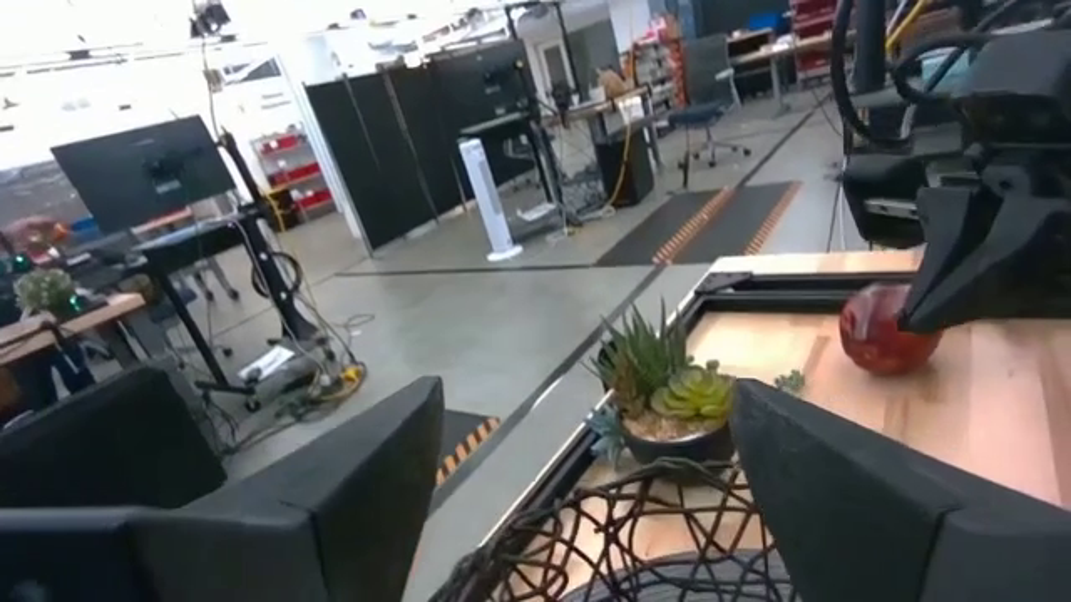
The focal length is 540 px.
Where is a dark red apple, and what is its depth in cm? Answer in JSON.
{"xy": [891, 352], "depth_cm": 46.1}
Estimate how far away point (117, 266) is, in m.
2.58
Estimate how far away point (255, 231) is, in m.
3.03
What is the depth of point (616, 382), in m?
0.45
